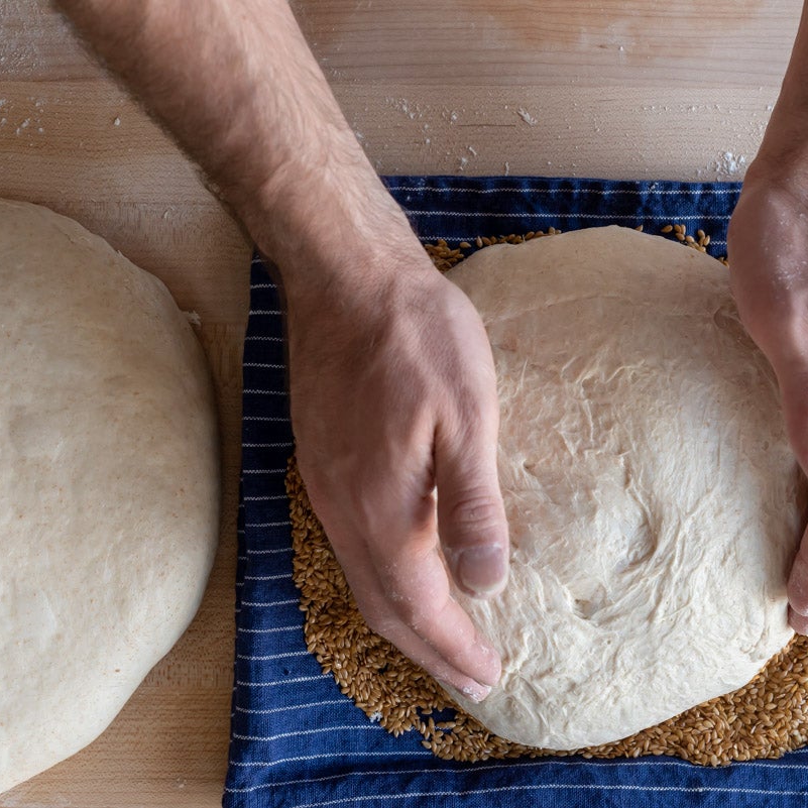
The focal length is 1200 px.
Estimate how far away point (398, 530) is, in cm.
49.1
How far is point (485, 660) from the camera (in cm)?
52.2
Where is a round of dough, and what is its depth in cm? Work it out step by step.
Pixel: (629, 485)
Endpoints: (618, 228), (637, 728)
Span in pixels = √((637 − 618)² + (728 − 228)²) = 500 px
Physical span ≈ 22.0 cm
Depth = focal length × physical span ÷ span in pixels = 1200 × 22.0 ÷ 500 = 52.8 cm
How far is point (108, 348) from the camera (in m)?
0.584
